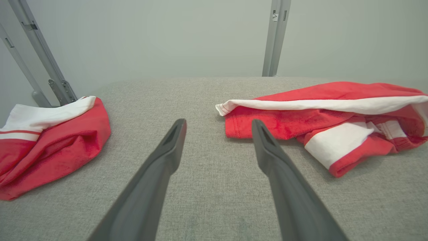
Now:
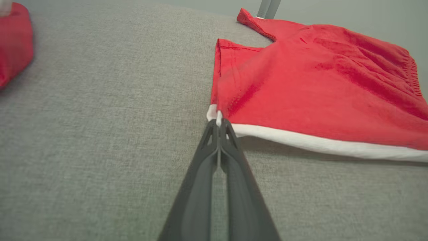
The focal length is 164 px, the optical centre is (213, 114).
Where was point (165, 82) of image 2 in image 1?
[190, 139]
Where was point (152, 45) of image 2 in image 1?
[181, 113]
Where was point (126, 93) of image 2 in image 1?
hidden
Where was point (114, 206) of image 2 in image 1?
[164, 222]
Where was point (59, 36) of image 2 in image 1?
[124, 116]
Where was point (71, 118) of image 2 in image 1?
[136, 169]
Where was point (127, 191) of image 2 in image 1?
[171, 213]
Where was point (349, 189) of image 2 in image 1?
[335, 208]
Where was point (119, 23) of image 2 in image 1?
[158, 101]
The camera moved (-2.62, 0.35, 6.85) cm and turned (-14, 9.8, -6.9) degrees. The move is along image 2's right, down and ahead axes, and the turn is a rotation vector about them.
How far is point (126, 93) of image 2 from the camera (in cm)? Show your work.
Match in image 1: hidden, so can't triangulate
Depth by eye ≈ 13.3 cm
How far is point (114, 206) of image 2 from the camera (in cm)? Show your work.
Match in image 1: (164, 222)
Lens distortion: small
With the camera's turn undone = (164, 222) rotated by (14, -9.8, 6.9) degrees = (129, 169)
Shift in y = 169 - 206 = -37 px
Pixels from centre = 169 - 114 = 55 px
Depth = (focal length * move down - pixels from centre * move ahead) / shift = (164 * 0.35 - 55 * 6.85) / (-37) = (57.4 - 376.75) / (-37) = -319.35 / (-37) = 8.6 cm
